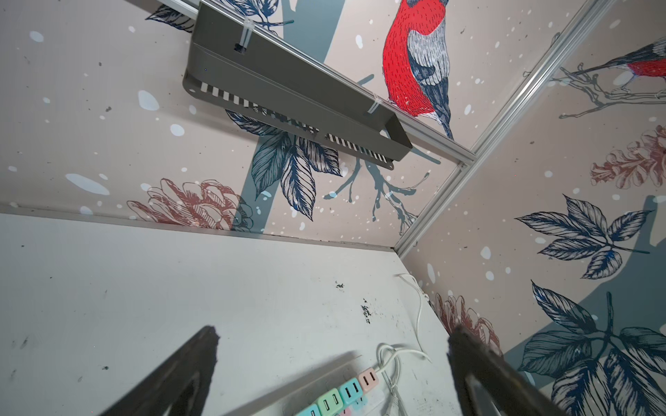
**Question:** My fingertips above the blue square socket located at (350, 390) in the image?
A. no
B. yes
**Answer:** B.

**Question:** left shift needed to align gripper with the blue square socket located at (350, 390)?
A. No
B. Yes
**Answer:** A.

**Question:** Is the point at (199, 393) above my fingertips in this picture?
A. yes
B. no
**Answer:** B.

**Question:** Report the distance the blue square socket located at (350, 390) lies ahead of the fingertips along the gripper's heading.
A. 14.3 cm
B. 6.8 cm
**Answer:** A.

